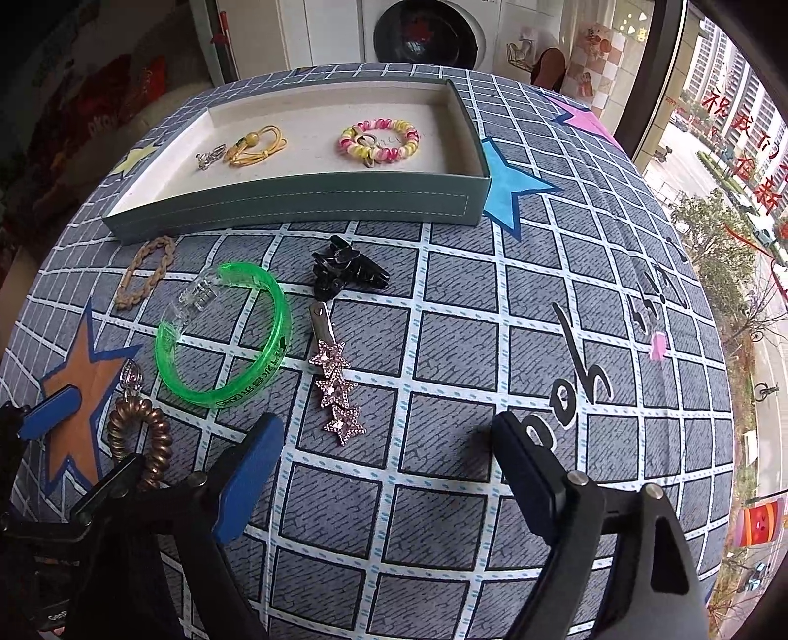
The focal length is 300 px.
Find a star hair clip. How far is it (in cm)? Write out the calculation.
Pixel: (335, 387)
Endpoints: (317, 301), (348, 441)
Size in the image = sqrt((348 - 317)^2 + (441 - 301)^2) = 143 px
Actual size ≈ 6.2 cm
Distance from the camera = focal length * actual size / size in the image = 300 * 6.2 / 143 = 13.0 cm
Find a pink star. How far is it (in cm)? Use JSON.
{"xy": [581, 118], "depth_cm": 28.5}
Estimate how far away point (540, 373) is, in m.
0.128
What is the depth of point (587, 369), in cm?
12.7
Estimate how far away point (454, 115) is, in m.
0.212
